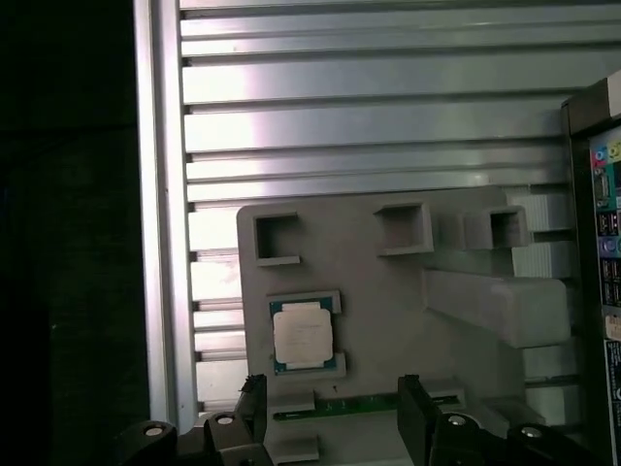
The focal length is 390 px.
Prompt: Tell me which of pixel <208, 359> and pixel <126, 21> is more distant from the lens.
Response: Pixel <126, 21>.

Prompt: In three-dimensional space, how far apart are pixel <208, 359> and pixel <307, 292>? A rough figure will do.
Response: About 10 centimetres.

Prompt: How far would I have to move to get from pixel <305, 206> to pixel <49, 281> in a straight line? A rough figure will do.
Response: About 113 centimetres.

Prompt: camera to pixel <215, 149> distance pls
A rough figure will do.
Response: About 31 centimetres.

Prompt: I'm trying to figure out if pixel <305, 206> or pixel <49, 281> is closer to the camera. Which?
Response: Pixel <305, 206>.

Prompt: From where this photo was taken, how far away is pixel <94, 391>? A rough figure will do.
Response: About 111 centimetres.

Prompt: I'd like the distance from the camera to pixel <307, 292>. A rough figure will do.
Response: About 29 centimetres.

